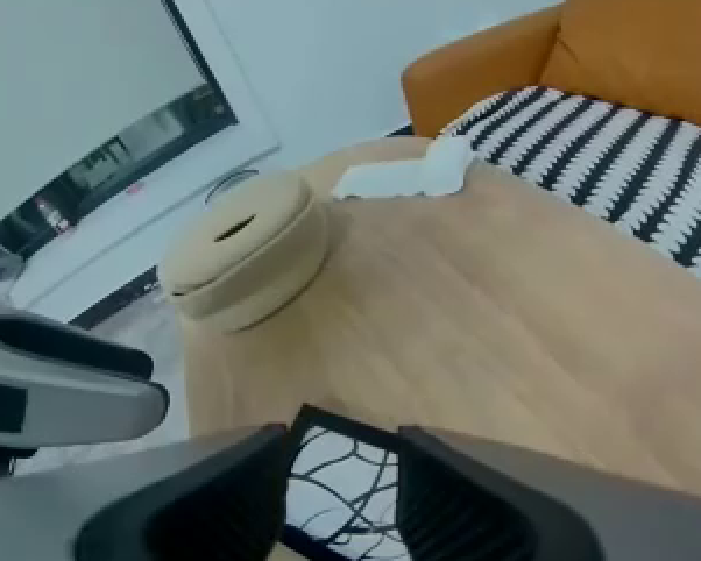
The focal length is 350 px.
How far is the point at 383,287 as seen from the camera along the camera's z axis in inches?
15.02

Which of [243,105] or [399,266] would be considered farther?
[243,105]

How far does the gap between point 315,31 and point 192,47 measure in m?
0.48

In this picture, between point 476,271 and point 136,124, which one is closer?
point 476,271

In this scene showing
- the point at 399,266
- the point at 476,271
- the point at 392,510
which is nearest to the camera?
the point at 392,510

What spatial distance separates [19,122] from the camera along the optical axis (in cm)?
98.0

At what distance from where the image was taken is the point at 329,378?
12.82 inches

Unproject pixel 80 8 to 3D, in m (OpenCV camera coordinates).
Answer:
(-0.982, -0.989, 0.849)

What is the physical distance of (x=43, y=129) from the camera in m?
1.04

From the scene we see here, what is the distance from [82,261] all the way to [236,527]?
157.5 centimetres

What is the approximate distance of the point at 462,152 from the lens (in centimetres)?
45.8

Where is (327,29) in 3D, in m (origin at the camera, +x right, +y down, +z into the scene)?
(-0.077, -0.927, 1.105)

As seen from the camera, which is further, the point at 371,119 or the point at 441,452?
the point at 371,119

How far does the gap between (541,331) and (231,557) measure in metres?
0.28

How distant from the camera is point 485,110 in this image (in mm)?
705

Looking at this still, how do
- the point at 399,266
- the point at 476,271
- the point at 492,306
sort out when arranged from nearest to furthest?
the point at 492,306 → the point at 476,271 → the point at 399,266

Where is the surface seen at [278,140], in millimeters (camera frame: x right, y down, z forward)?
(-286, -557, 1305)

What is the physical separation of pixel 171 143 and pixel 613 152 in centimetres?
162.8

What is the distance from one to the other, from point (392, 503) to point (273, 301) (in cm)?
25.3

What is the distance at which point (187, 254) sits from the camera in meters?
0.40

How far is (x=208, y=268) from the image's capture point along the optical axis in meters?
0.36

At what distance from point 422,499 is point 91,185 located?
1877mm

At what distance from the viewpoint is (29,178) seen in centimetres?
111.7
